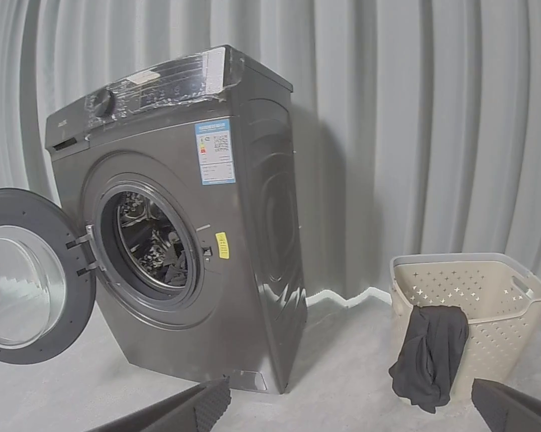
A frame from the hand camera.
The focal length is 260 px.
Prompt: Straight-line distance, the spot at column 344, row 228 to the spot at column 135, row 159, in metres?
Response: About 0.710 m.

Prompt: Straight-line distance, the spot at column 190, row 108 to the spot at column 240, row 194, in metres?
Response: About 0.180 m.

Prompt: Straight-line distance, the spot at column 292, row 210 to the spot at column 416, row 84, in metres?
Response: About 0.589 m.

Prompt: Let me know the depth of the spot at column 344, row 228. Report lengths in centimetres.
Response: The camera is 94.7 cm from the spot at column 344, row 228.

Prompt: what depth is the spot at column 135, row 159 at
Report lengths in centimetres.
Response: It's about 55.1 cm away.

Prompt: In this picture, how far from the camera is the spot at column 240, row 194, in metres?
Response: The spot at column 240, row 194 sits about 0.490 m away.

